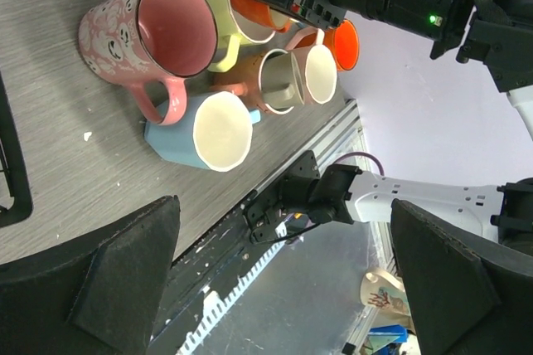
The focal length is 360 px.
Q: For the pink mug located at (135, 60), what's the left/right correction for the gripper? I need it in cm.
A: 13.3 cm left.
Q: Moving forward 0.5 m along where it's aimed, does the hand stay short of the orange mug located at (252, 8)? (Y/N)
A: N.
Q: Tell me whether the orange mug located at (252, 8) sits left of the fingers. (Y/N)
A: Y.
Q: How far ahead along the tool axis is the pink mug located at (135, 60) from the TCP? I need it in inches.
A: 7.3 in.
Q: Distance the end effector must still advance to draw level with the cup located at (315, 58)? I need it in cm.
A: 34.9 cm.
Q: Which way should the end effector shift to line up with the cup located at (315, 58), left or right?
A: Right.
